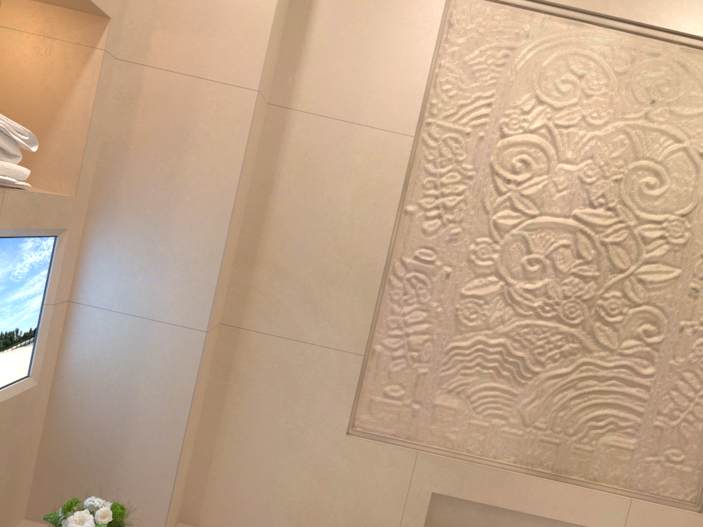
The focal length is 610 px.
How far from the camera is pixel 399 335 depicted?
177 cm

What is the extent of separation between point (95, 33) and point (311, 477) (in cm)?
132

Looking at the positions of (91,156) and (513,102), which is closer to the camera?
(91,156)

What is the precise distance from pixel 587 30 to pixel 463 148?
0.48 metres

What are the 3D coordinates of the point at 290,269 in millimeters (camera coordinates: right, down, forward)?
(-175, 17, 1738)

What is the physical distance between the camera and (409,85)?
1.71 meters

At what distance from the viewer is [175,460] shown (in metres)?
1.62

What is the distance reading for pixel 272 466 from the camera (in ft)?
5.81

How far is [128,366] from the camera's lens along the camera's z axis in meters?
1.60

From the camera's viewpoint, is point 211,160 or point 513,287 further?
point 513,287

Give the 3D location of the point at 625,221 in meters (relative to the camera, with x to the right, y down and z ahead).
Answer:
(0.79, -0.12, 1.76)

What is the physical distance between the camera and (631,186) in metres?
1.75

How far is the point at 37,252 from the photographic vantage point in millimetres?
1418

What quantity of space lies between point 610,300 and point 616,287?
0.14ft

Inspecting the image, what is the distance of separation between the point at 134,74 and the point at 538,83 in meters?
1.10

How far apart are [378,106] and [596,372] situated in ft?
3.26

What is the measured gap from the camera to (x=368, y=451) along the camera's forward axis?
5.80 feet

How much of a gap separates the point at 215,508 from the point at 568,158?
1441 millimetres

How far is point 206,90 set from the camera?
61.6 inches

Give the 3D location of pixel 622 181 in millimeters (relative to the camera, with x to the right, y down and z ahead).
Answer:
(779, -236, 1751)
